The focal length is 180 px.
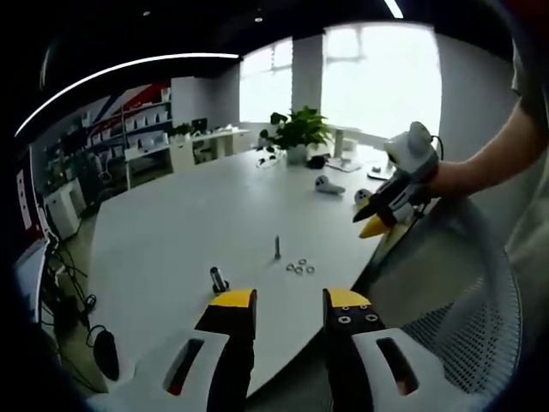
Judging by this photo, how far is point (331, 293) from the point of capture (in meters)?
0.10

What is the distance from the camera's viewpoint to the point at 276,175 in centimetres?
89.2

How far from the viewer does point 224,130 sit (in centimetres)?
331.0

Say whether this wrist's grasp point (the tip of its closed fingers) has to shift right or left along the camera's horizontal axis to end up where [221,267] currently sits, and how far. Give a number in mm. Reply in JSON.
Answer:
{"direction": "left", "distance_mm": 144}

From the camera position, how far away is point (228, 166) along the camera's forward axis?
1042mm

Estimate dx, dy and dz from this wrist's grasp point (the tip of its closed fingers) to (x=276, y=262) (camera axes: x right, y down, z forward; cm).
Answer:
(-2.1, 6.7, 27.3)

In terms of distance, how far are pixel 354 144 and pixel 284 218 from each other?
4.429 ft

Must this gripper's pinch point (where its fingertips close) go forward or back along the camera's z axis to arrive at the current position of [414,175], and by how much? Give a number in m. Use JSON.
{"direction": "forward", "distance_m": 0.085}

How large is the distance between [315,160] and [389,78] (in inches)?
80.16

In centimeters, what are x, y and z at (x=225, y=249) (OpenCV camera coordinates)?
(-15.4, 9.8, 42.6)

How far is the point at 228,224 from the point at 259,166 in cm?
57.7

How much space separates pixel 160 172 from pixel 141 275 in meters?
4.43

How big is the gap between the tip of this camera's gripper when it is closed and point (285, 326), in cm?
20.1

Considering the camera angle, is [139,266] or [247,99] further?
[247,99]

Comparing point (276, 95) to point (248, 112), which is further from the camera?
point (248, 112)

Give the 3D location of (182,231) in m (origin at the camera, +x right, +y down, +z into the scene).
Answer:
(-0.317, 0.065, 0.482)

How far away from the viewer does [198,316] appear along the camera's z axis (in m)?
0.26

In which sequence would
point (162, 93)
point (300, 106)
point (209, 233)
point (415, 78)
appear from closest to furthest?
1. point (209, 233)
2. point (415, 78)
3. point (300, 106)
4. point (162, 93)

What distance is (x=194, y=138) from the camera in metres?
2.87

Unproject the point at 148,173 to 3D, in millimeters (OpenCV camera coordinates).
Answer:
(-3596, -934, 3657)

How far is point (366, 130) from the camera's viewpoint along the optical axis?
7.394 feet

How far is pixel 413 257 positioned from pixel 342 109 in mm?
2690

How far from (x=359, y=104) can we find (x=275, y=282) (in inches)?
104.77

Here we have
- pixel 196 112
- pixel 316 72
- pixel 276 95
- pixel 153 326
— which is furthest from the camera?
pixel 196 112

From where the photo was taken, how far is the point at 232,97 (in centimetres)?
388.1

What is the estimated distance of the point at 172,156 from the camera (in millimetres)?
2435

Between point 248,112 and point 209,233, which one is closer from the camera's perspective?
point 209,233
